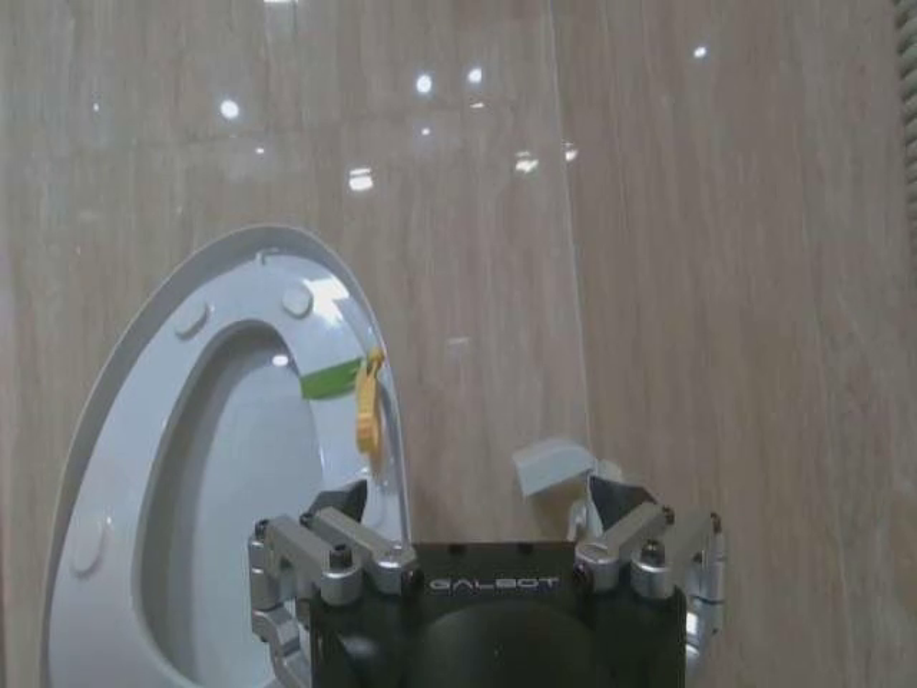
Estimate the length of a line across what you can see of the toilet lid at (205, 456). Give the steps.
Actual size ~ 37.2 cm
Edge pixels: (69, 456), (400, 456)
Size in pixels = 400 - 69 = 331 px
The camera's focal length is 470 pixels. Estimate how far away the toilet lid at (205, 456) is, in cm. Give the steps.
Distance from the camera = focal length * actual size / size in pixels = 470 * 37.2 / 331 = 52.8 cm
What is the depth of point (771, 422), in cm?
36.3
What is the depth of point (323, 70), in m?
0.867
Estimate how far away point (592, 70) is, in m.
0.691
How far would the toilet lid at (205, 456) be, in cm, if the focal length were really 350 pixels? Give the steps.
Distance from the camera = focal length * actual size / size in pixels = 350 * 37.2 / 331 = 39.3 cm
